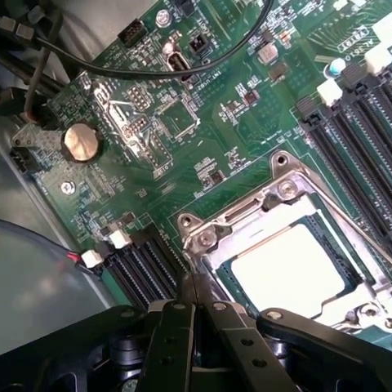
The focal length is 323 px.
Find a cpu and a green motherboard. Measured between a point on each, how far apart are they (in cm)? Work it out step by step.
Cpu: pixel (291, 269), depth ≈ 15.4 cm
Green motherboard: pixel (183, 123), depth ≈ 16.2 cm
Offset in the image plane ≈ 8.8 cm
Depth offset = 16.2 - 15.4 = 0.8 cm
Total distance = √(offset in the image plane² + depth offset²) = √(8.8² + 0.8²) = 8.8 cm
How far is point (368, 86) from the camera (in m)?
0.128
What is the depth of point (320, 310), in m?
0.155
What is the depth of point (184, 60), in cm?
14.3
